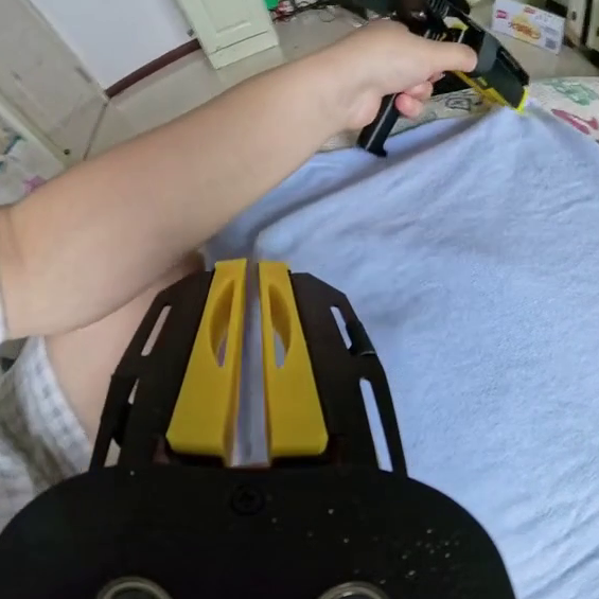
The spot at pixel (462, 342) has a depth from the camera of 17.8 cm.
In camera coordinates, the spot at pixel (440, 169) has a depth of 22.7 cm.
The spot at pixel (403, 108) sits 20.5 cm from the camera.
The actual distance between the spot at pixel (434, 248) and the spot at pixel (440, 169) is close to 8.1 cm.
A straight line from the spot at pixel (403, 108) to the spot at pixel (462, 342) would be 18.1 cm long.
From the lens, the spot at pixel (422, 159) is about 22.9 cm away.
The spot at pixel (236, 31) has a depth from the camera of 129.4 cm.
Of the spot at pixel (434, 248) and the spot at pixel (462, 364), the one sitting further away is the spot at pixel (434, 248).
